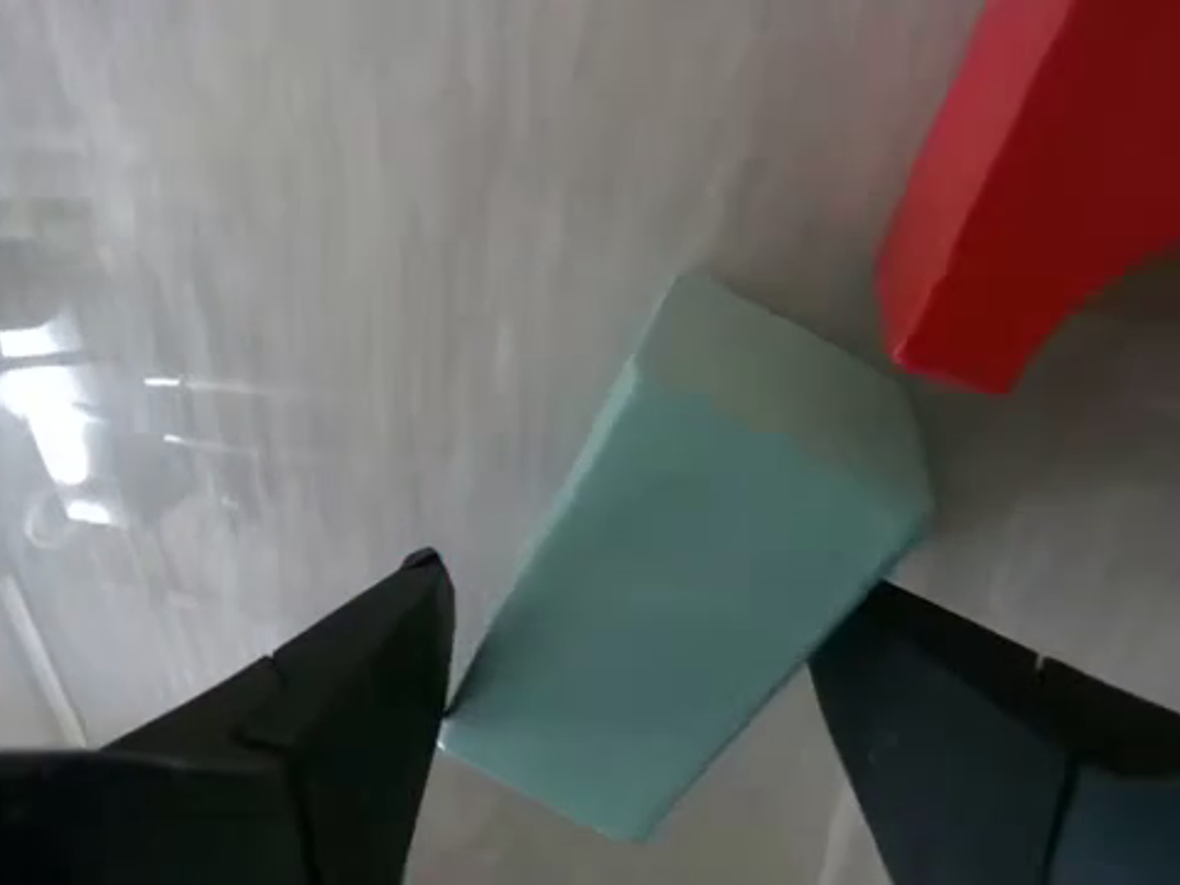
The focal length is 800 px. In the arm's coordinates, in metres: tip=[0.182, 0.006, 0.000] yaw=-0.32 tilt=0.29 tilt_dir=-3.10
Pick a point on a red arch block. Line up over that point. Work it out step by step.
Red arch block: pixel (1058, 173)
Spot straight below the gripper: (633, 588)
Error right in the image: about 0.032 m
Error up in the image: about 0.058 m
Image right, in the arm's axes = (cos(yaw), sin(yaw)) = (cos(-0.32), sin(-0.32)) = (0.949, -0.315)
Image up, in the arm's axes = (-sin(yaw), cos(yaw)) = (0.315, 0.949)
Move = error right * image right + error up * image up = 0.032 * (0.949, -0.315) + 0.058 * (0.315, 0.949) = (0.049, 0.045) m
New position = tip + move = (0.182, 0.006) + (0.049, 0.045) = (0.231, 0.051) m
Distance to move = sqrt(0.049^2 + 0.045^2) = 0.067 m
Lined up already (within 0.02 m)? 0.067 >= 0.02, so no
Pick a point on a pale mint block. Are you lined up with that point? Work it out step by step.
Pale mint block: pixel (692, 581)
Spot straight below the gripper: (633, 588)
Error right in the image: about 0.010 m
Error up in the image: about 0.019 m
Image right, in the arm's axes = (cos(yaw), sin(yaw)) = (cos(-0.32), sin(-0.32)) = (0.949, -0.315)
Image up, in the arm's axes = (-sin(yaw), cos(yaw)) = (0.315, 0.949)
Move = error right * image right + error up * image up = 0.010 * (0.949, -0.315) + 0.019 * (0.315, 0.949) = (0.015, 0.015) m
New position = tip + move = (0.182, 0.006) + (0.015, 0.015) = (0.197, 0.021) m
Distance to move = sqrt(0.015^2 + 0.015^2) = 0.021 m
Lined up (within 0.02 m)? 0.021 >= 0.02, so no
